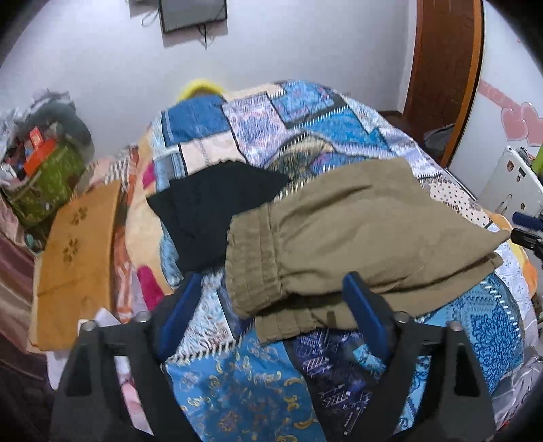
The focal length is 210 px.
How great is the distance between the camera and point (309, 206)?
23.7 centimetres

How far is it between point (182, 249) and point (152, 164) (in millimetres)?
308

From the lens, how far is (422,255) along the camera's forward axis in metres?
0.162

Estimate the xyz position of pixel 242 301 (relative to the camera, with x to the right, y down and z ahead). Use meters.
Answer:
(-0.026, 0.071, 0.169)

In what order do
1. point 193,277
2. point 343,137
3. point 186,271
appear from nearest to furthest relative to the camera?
point 193,277, point 186,271, point 343,137

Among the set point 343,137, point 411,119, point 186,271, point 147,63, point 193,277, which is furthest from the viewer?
point 411,119

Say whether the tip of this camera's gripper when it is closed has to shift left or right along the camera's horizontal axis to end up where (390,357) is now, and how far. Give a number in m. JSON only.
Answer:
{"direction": "right", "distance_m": 0.044}

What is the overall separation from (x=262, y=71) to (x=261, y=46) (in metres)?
0.195

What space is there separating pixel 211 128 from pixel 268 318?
57.3cm

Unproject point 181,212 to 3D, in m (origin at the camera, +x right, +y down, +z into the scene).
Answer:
(-0.186, -0.013, 0.398)

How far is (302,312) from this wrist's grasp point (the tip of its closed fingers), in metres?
0.059

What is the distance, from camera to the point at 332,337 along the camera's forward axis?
0.155 m

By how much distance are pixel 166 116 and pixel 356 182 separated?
64.5 cm

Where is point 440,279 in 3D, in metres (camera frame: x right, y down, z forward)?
(0.163, 0.059, 0.148)

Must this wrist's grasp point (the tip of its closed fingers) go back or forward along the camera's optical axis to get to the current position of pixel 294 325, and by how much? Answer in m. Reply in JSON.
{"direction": "forward", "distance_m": 0.024}

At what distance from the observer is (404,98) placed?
5.710 feet

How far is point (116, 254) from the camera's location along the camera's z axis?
39.4 cm

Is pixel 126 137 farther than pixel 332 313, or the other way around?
pixel 126 137

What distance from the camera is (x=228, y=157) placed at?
550 mm

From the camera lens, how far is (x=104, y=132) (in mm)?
1010

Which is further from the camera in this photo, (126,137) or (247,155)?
(126,137)

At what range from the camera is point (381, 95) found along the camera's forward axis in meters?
1.728

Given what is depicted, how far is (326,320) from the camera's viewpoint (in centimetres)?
15.1

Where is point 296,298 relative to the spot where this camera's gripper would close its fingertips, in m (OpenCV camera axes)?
(0.021, 0.034, 0.042)

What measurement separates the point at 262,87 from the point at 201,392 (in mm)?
853

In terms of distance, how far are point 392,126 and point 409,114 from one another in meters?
1.942
